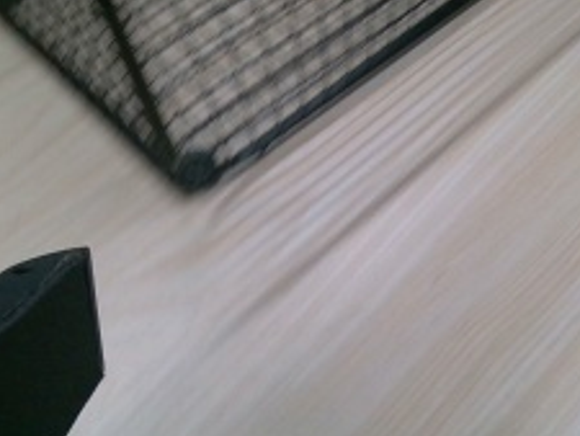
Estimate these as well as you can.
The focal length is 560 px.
how far is pixel x=88, y=89 from pixel x=199, y=187 in real life
[a] 3.9 cm [b] 16.9 cm [c] 8.1 cm [d] 1.9 cm
c
Pixel x=166, y=388 vs pixel x=264, y=63: is the first one nearer the camera?
[a] No [b] Yes
b
Kindly provide the distance between pixel x=166, y=388 and pixel x=264, y=63.
[a] 33.1 cm [b] 15.5 cm
b
Work out how far pixel x=150, y=313 is from pixel x=235, y=34.
[a] 7.7 cm [b] 3.9 cm [c] 14.9 cm [d] 2.0 cm
c
Check whether pixel x=150, y=313 lies at a greater depth than pixel x=235, y=34.
[a] No [b] Yes
a
Is pixel x=199, y=187 further away from the camera than pixel x=88, y=89?
[a] No [b] Yes
a
How far into the scene is pixel x=189, y=114, counting from the camera?
[a] 75.7 cm [b] 131.8 cm [c] 25.0 cm [d] 43.5 cm
c
